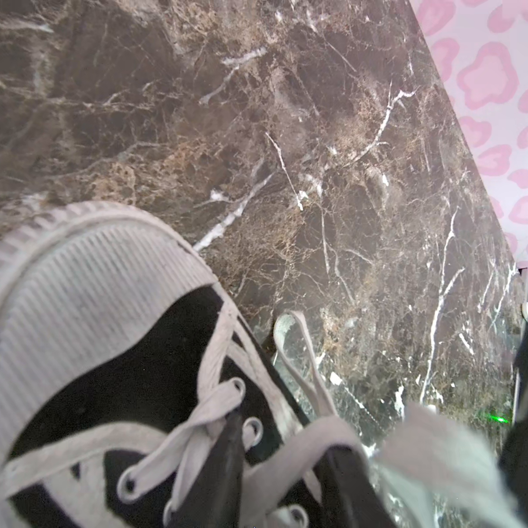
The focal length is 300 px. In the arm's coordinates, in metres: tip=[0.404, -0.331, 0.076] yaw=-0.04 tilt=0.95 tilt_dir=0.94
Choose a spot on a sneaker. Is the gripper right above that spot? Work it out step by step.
Sneaker: at (102, 361)
Where the gripper would land: (277, 435)
Error right in the image ≈ -0.048 m
Error up in the image ≈ 0.021 m
Image right, in the arm's axes = (cos(yaw), sin(yaw)) = (cos(-0.04), sin(-0.04)) = (0.999, -0.040)
Image up, in the arm's axes = (-sin(yaw), cos(yaw)) = (0.040, 0.999)
Move = error right * image right + error up * image up = -0.048 * (0.999, -0.040) + 0.021 * (0.040, 0.999) = (-0.047, 0.023) m
Target = tip + move = (0.404, -0.331) + (-0.047, 0.023) = (0.357, -0.308) m
Distance to move = sqrt((-0.047)^2 + 0.023^2) = 0.052 m
Lined up (within 0.02 m)? 0.052 >= 0.02, so no
